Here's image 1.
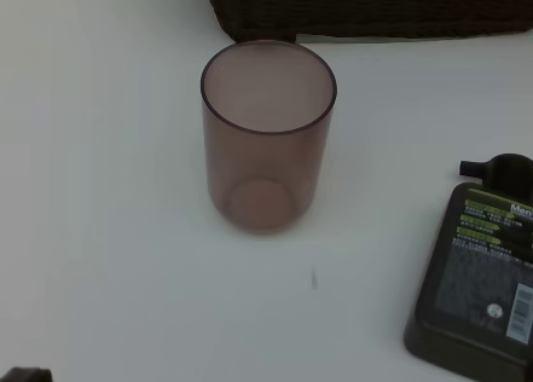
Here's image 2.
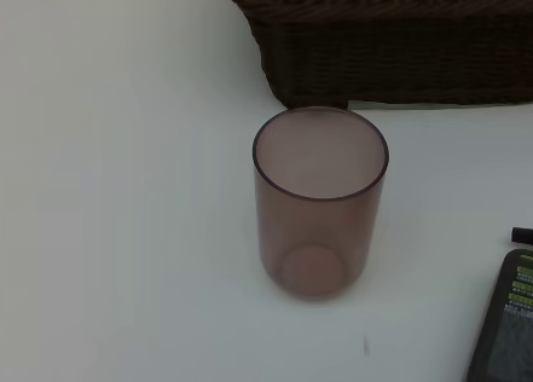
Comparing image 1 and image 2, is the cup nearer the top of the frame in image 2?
no
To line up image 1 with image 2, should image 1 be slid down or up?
down
